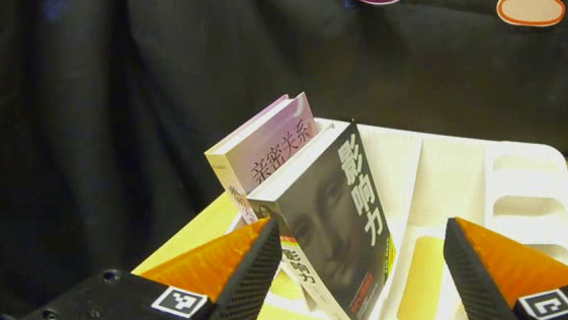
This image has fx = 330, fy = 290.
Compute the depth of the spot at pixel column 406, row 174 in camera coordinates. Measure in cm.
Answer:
Close to 41.7 centimeters.
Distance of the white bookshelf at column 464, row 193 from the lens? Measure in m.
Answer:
Maybe 0.398 meters.
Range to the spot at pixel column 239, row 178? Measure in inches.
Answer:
About 12.6 inches.
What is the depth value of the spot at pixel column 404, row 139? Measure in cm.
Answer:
It's 38.9 centimeters away.
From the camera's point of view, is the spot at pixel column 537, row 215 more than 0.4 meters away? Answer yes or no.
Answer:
No
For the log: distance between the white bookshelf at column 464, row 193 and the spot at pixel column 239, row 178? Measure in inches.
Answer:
About 11.8 inches.
